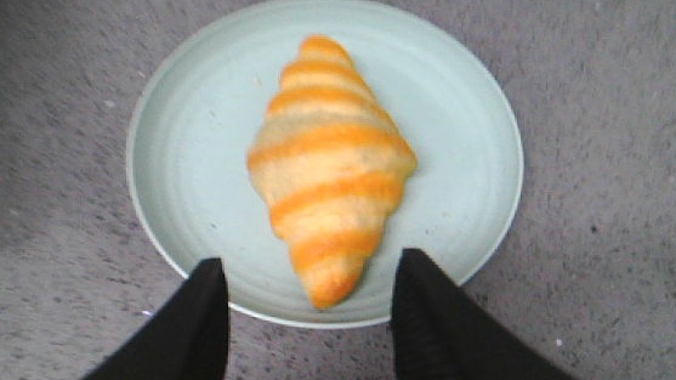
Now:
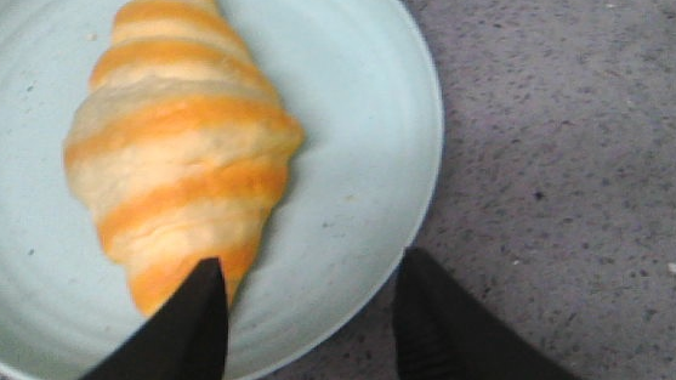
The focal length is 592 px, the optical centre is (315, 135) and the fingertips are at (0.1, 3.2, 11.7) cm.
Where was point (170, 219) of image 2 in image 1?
[328, 206]
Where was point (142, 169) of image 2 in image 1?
[312, 170]
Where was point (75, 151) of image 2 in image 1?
[262, 155]
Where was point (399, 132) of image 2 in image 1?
[486, 171]
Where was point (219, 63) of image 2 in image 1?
[364, 106]
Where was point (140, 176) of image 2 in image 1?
[310, 175]
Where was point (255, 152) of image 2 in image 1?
[387, 168]
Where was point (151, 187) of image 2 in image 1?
[317, 183]
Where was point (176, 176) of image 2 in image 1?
[335, 177]
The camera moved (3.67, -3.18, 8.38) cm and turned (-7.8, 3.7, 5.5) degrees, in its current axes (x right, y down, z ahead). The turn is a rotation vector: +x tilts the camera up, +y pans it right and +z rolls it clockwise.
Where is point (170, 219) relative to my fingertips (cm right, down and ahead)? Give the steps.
Match in image 1: (328, 206)
Lens distortion: small
Corrected for the turn = (328, 206) rotated by (7.8, -3.7, -5.5) degrees = (293, 125)
Disparity in x = 293 - 170 = 123 px
Pixels from centre = 293 - 315 = -22 px
Depth = (focal length * move right - pixels from centre * move ahead) / disparity = (592 * 3.67 - (-22) * 8.38) / 123 = (2172.64 - (-184.36)) / 123 = 2357 / 123 = 19.2 cm
Right of the camera = (x - centre x) * depth / focal length = (170 - 315) * 19.2 / 592 = -4.7 cm
Down from the camera = (y - centre y) * depth / focal length = (219 - 135) * 19.2 / 592 = 2.7 cm
From the fingertips = (right, down, depth) - fingertips = (-4.7, 2.7, 19.2) - (0.1, 3.2, 11.7) = (-4.8, -0.5, 7.5) cm
Would closing now pinch that exact spot? no
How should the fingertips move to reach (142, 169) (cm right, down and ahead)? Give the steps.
Match in image 1: (312, 170)
Lens distortion: small
Corrected for the turn = (312, 170) rotated by (7.8, -3.7, -5.5) degrees = (273, 91)
Disparity in x = 273 - 142 = 131 px
Pixels from centre = 273 - 315 = -42 px
Depth = (focal length * move right - pixels from centre * move ahead) / disparity = (592 * 3.67 - (-42) * 8.38) / 131 = (2172.64 - (-351.96)) / 131 = 2524.6 / 131 = 19.3 cm
Right of the camera = (x - centre x) * depth / focal length = (142 - 315) * 19.3 / 592 = -5.6 cm
Down from the camera = (y - centre y) * depth / focal length = (169 - 135) * 19.3 / 592 = 1.1 cm
From the fingertips = (right, down, depth) - fingertips = (-5.6, 1.1, 19.3) - (0.1, 3.2, 11.7) = (-5.7, -2.1, 7.6) cm
Would closing now pinch that exact spot? no
